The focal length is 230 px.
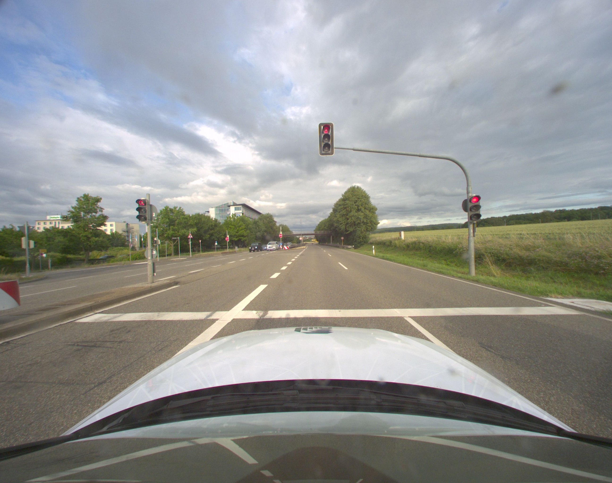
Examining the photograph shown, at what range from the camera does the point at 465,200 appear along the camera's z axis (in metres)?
10.2

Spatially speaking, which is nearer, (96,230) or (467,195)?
(467,195)

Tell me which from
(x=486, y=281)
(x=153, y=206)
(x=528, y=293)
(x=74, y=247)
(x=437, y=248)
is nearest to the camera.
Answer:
(x=528, y=293)

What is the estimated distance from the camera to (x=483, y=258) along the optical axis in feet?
44.2

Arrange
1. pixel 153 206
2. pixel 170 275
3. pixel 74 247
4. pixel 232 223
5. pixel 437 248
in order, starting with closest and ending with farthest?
pixel 153 206 → pixel 170 275 → pixel 437 248 → pixel 74 247 → pixel 232 223

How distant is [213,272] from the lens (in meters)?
12.4

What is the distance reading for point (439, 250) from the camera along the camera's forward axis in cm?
1870

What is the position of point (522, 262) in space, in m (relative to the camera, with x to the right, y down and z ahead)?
(10.19, 1.07, 10.97)

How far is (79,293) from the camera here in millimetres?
8309

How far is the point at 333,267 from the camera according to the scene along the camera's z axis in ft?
44.7

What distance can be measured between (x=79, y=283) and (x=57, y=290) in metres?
2.37

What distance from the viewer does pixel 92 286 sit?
1004 cm

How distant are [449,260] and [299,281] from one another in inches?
489

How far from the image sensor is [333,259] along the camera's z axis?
64.6ft

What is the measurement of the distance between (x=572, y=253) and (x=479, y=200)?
13.7 feet

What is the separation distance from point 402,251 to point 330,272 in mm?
17008

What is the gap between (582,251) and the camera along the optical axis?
354 inches

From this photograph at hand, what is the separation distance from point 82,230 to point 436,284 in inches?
2224

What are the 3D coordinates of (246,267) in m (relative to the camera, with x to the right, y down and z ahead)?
(-4.09, 1.71, 14.60)

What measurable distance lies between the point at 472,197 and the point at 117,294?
1347 centimetres

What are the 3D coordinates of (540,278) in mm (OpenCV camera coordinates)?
(9428, 1541, 9372)

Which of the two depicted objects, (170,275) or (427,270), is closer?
(427,270)
